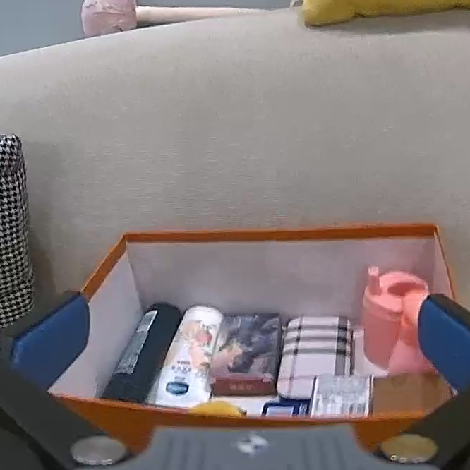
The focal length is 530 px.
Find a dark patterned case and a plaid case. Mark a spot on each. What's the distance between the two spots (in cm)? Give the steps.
Dark patterned case: pixel (245, 350), depth ≈ 45.0 cm
Plaid case: pixel (316, 350), depth ≈ 44.2 cm
Gap across the image ≈ 6.1 cm
Depth gap = 45.0 - 44.2 = 0.8 cm
Distance = sqrt(gap across the image^2 + depth gap^2) = sqrt(6.1^2 + 0.8^2) = 6.2 cm
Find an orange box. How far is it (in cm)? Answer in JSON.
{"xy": [286, 235], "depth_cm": 45.7}
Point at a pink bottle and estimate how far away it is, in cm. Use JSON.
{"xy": [389, 322], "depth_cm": 40.6}
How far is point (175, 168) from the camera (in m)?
0.511
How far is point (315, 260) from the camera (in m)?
0.460
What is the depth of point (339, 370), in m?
0.418
